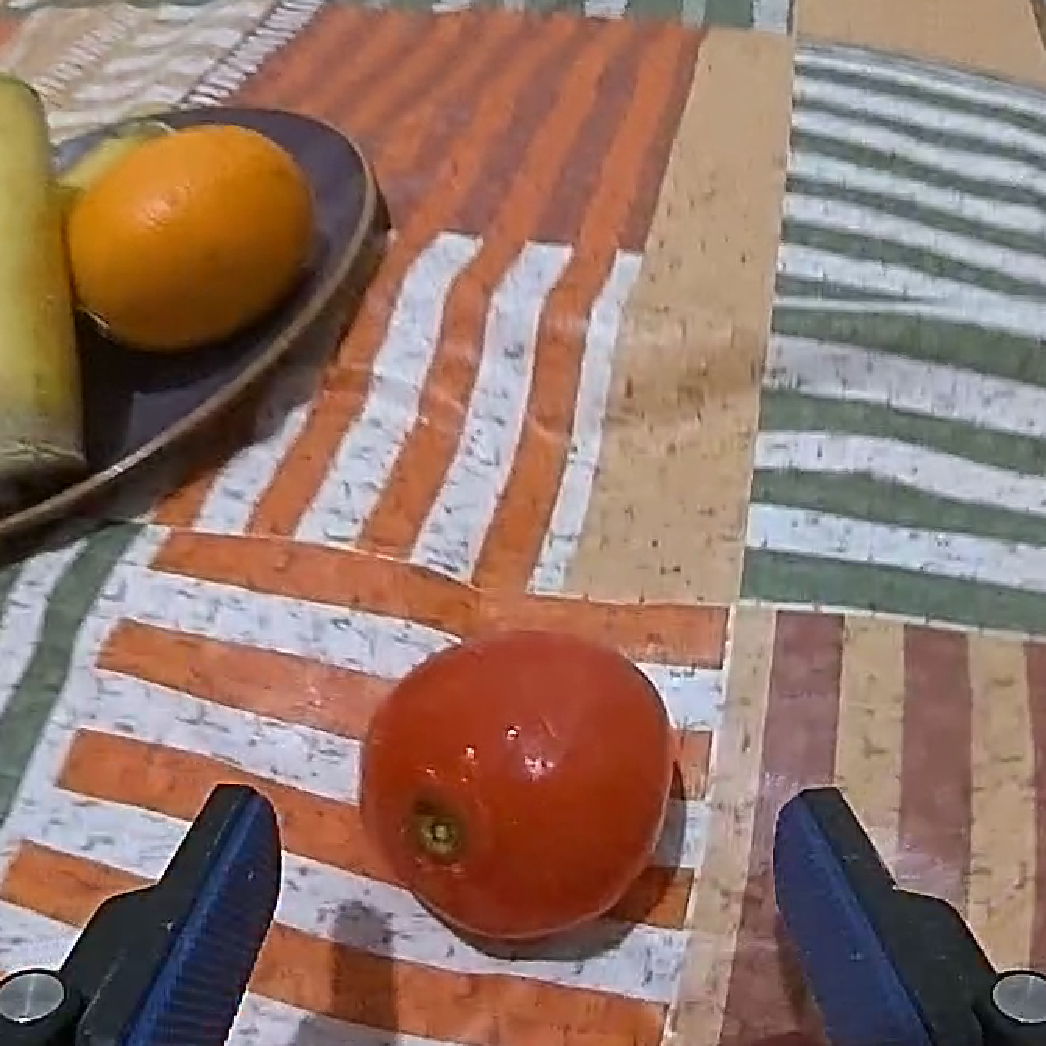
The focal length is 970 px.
The tomato at x=518, y=753 is roughly 45 millimetres across.
As for the tomato at x=518, y=753 and the striped patchwork cloth, the farther away is the striped patchwork cloth.
From the viewpoint of this photo, the plate is 226 millimetres away.
